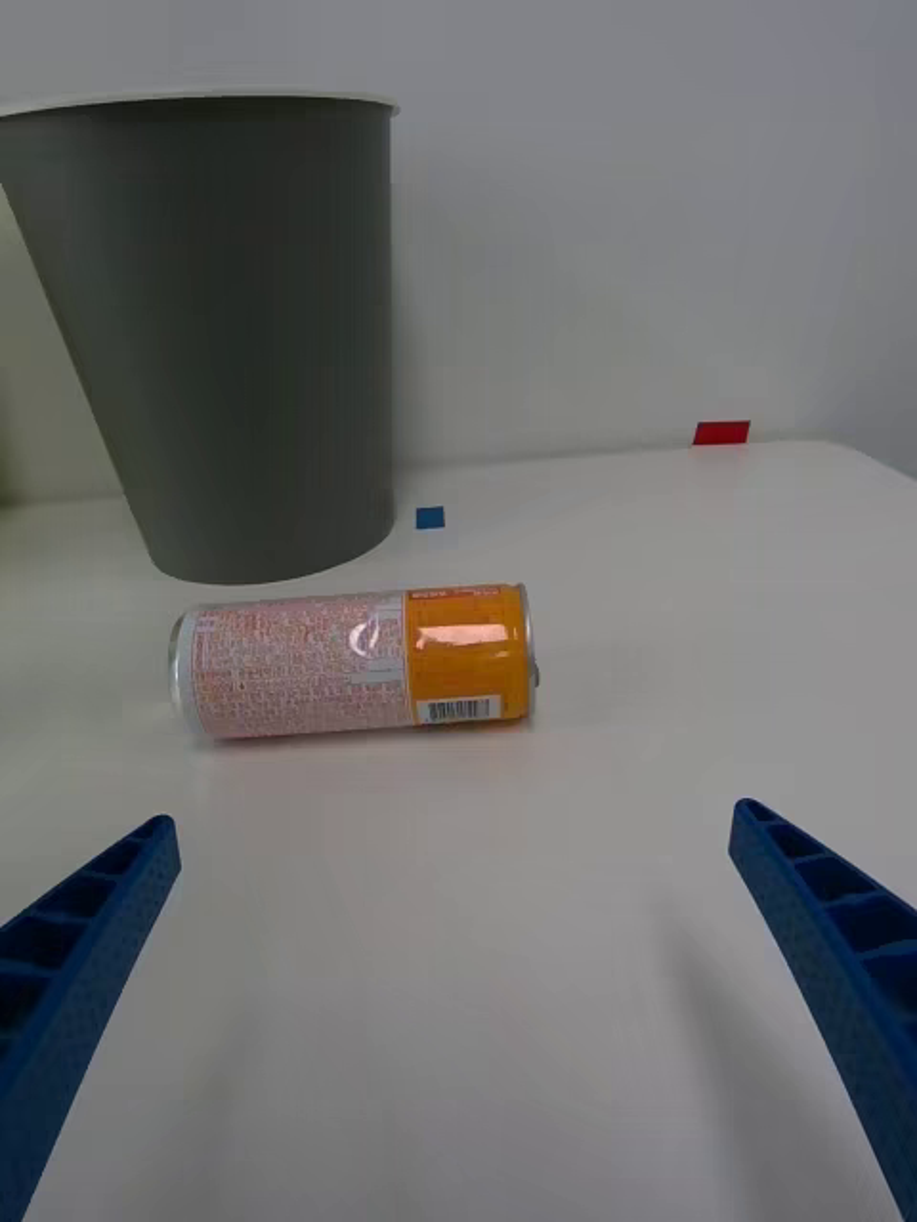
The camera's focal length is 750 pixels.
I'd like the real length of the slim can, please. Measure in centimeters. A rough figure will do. Roughly 13 cm
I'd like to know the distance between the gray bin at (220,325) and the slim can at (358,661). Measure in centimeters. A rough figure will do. Roughly 19 cm
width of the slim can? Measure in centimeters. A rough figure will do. Roughly 5 cm
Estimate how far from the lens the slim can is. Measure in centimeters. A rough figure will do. Roughly 27 cm
